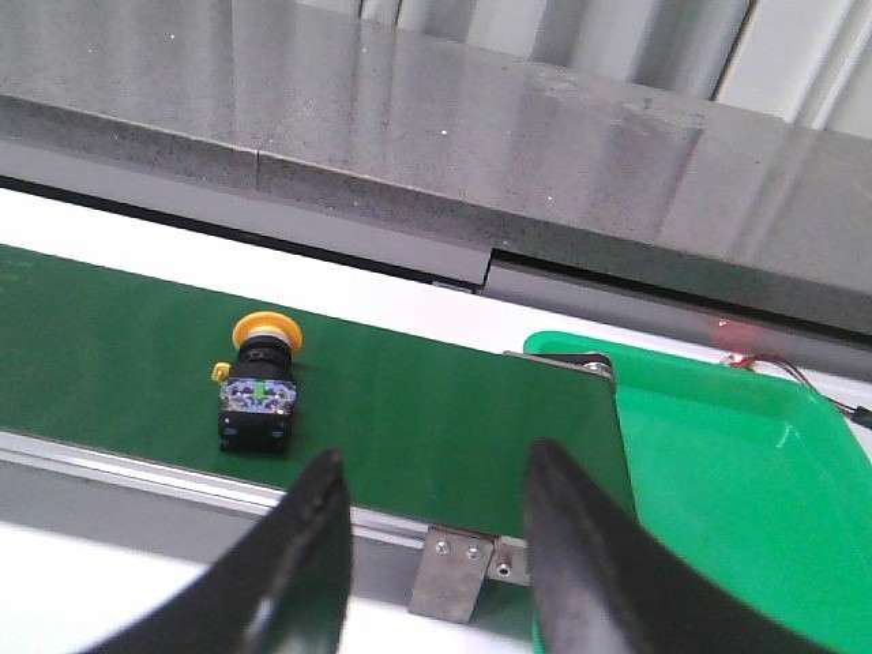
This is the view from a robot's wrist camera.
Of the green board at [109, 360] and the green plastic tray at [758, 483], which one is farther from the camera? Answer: green plastic tray
